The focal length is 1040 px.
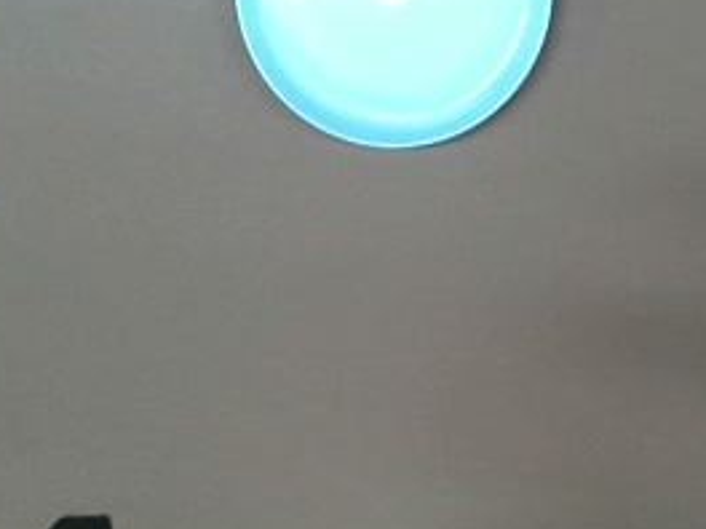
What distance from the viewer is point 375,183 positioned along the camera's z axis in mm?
640

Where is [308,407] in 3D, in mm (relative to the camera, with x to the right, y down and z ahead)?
(-27, 91, 681)

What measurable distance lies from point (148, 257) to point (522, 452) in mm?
268

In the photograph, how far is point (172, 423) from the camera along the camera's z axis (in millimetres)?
700

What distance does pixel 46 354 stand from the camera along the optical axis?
704 mm

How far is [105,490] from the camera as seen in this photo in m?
0.72

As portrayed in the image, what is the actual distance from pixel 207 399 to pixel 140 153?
163 millimetres

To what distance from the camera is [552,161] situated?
2.028 ft

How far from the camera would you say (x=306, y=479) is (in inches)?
27.30

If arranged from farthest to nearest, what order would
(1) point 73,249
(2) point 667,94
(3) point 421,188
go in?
(1) point 73,249
(3) point 421,188
(2) point 667,94

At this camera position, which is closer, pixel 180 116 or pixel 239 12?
pixel 239 12

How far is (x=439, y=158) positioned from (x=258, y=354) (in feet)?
0.56

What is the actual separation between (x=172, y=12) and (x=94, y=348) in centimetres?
22.2

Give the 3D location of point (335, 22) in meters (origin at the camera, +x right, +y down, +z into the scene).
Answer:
(-0.010, -0.144, 0.614)

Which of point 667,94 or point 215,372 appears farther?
point 215,372

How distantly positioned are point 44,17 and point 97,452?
0.926 feet

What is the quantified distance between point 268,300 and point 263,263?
0.080 feet

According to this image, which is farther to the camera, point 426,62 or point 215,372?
point 215,372

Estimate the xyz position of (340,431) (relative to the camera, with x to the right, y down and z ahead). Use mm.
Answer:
(-6, 106, 681)

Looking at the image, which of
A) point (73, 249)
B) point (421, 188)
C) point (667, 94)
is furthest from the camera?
point (73, 249)

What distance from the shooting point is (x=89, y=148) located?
667mm

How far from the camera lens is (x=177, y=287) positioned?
2.225 feet

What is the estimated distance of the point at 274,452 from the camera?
693 millimetres
